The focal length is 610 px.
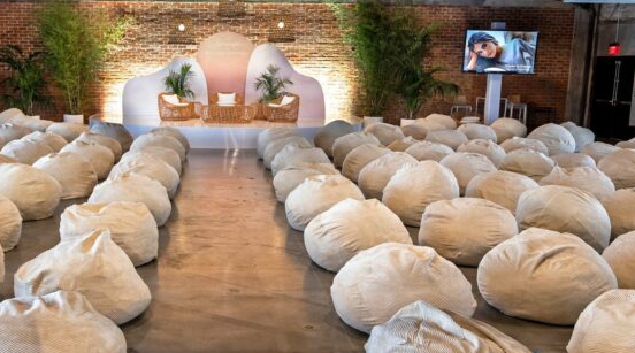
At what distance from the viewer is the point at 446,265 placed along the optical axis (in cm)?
395

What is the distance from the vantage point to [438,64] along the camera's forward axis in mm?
14512

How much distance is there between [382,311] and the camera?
3.73 m

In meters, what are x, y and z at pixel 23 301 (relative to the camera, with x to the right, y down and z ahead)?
(-1.42, 0.61, 2.80)

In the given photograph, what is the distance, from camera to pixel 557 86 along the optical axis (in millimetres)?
15098

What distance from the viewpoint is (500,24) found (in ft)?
46.7

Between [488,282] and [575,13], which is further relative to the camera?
[575,13]

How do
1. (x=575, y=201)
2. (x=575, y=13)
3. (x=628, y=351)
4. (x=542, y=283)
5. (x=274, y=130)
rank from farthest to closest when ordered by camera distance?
(x=575, y=13), (x=274, y=130), (x=575, y=201), (x=542, y=283), (x=628, y=351)

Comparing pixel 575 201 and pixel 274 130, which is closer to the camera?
pixel 575 201

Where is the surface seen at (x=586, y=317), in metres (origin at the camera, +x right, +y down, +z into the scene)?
(1.31, 0.70, 3.37)

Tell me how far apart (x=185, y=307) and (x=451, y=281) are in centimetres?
169

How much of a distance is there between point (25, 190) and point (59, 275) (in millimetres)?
2475

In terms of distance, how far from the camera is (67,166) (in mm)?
6506

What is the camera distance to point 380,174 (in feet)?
23.2

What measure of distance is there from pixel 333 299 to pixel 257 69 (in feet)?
33.2

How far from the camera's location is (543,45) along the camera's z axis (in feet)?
48.8

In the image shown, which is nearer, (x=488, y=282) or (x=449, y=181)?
(x=488, y=282)

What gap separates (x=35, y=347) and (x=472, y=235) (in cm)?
348

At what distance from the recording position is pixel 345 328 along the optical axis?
3937 mm

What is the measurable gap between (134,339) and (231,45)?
10.8m

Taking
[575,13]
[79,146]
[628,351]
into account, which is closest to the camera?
[628,351]

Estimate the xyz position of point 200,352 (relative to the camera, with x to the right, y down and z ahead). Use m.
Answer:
(-0.67, 1.00, 3.46)

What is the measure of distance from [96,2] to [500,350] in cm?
1227
